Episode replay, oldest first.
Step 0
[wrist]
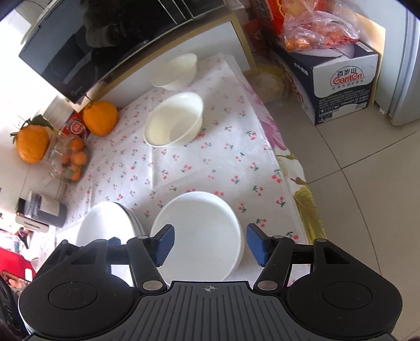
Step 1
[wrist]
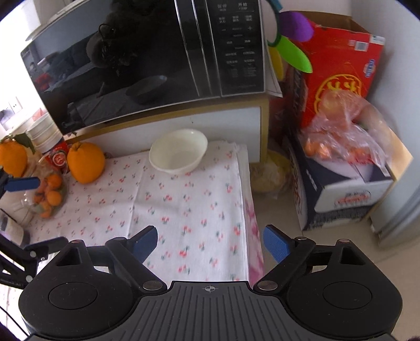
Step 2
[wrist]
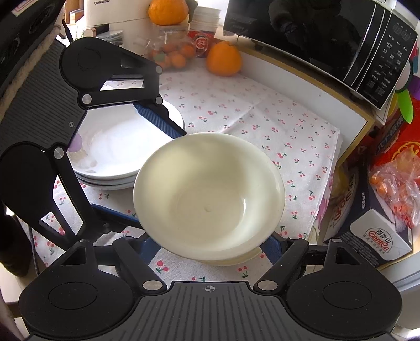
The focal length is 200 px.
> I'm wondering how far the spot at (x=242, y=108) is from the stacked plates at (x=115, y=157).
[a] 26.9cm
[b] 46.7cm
[a]
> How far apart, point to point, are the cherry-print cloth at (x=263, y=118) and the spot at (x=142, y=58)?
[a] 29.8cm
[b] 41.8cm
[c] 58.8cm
[a]
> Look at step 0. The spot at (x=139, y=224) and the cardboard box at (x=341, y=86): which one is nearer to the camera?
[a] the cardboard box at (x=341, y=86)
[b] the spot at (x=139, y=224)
[b]
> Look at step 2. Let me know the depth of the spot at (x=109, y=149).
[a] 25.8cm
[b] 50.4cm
[a]
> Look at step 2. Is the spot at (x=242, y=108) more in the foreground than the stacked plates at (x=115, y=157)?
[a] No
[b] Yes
[a]
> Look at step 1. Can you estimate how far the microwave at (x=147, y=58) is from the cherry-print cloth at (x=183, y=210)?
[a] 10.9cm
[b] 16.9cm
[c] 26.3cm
[c]
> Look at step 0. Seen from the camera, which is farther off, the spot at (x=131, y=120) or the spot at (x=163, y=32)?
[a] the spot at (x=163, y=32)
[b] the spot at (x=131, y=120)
[b]
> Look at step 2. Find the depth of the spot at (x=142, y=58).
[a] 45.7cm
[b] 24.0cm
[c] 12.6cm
[c]
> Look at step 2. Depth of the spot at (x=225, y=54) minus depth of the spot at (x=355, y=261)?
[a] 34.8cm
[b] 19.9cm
[a]
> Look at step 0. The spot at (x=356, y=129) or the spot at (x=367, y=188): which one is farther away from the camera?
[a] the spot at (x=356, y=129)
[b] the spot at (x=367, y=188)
[a]
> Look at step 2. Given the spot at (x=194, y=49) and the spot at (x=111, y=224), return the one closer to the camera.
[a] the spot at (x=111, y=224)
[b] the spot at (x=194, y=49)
[a]
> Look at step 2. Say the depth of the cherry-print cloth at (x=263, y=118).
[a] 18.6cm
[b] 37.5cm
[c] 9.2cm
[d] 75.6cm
[b]
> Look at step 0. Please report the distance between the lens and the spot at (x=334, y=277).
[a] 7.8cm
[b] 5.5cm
[b]
